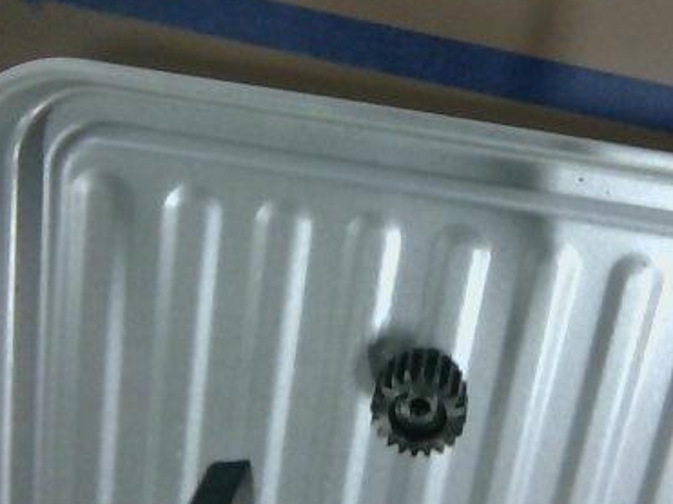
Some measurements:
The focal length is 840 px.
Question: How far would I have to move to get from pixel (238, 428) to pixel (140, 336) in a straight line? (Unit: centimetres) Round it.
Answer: Roughly 3 cm

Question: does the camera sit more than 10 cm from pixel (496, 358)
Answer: Yep

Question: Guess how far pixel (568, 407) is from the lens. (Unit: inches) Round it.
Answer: Roughly 8 in

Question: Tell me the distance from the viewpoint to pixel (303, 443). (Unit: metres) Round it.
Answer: Roughly 0.21 m

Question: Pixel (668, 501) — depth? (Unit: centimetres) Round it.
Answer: Roughly 21 cm

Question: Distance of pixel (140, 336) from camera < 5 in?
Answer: Nope

